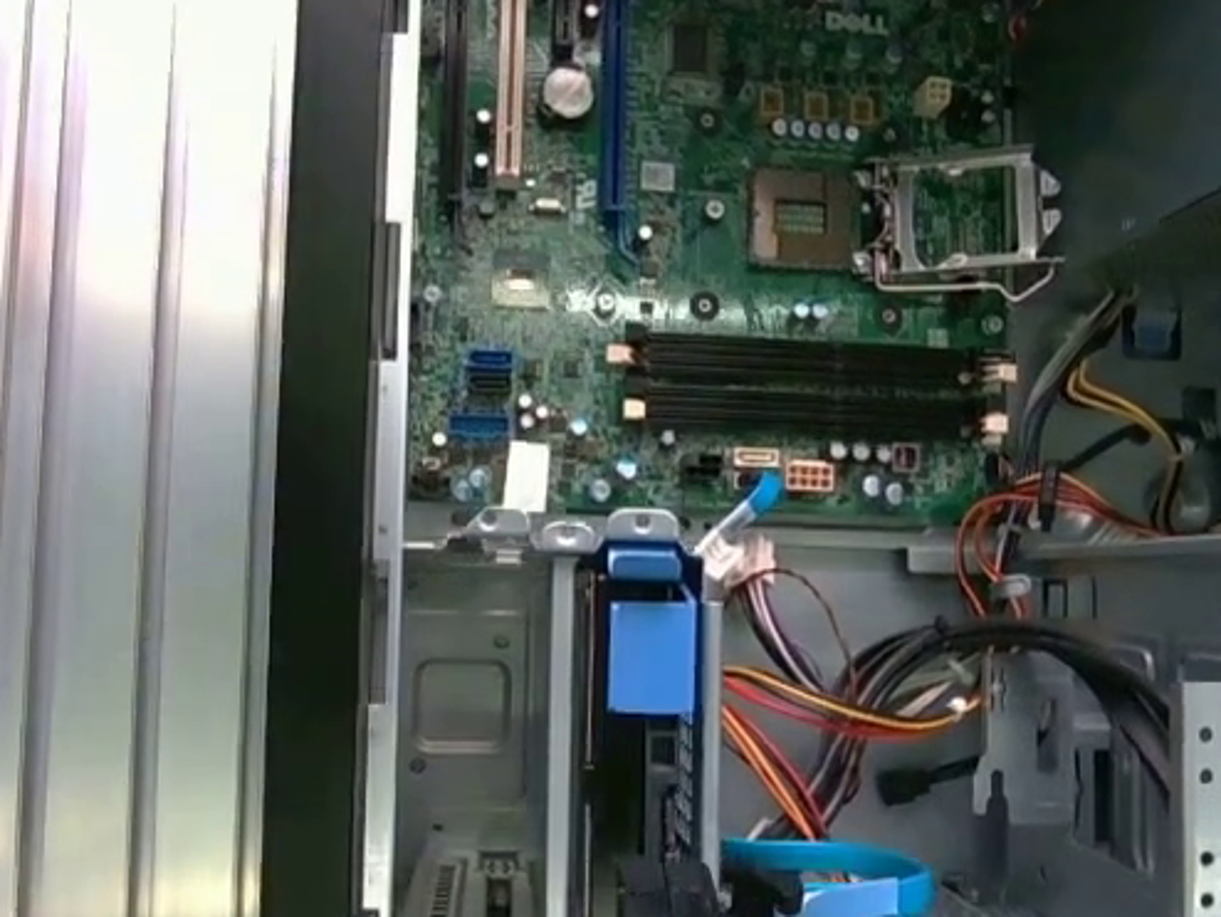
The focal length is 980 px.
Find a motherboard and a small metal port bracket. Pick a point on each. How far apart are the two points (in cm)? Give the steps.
Motherboard: at (722, 186), depth ≈ 38.4 cm
Small metal port bracket: at (888, 184), depth ≈ 38.5 cm
Gap across the image ≈ 6.6 cm
Depth gap = 38.5 - 38.4 = 0.1 cm
Straight-line distance = sqrt(gap across the image^2 + depth gap^2) = sqrt(6.6^2 + 0.1^2) = 6.6 cm
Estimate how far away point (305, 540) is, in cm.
20.8
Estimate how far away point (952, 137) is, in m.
0.394
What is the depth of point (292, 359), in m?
0.210
